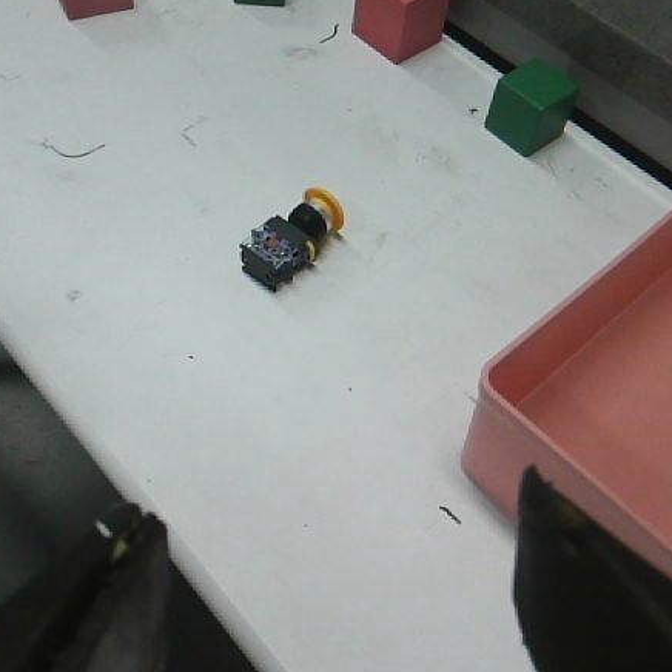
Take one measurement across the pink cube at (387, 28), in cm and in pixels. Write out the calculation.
True span: about 8.0 cm
Edge pixels: (353, 28), (443, 28)
Span in the image = 443 - 353 = 90 px
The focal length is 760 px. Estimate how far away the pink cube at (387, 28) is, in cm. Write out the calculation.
Depth = focal length * true span / span in the image = 760 * 8.0 / 90 = 67.6 cm
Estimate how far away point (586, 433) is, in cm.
47.7
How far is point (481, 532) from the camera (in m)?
0.44
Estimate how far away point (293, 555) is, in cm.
42.8
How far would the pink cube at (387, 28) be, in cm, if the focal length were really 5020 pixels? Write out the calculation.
Depth = focal length * true span / span in the image = 5020 * 8.0 / 90 = 446.2 cm
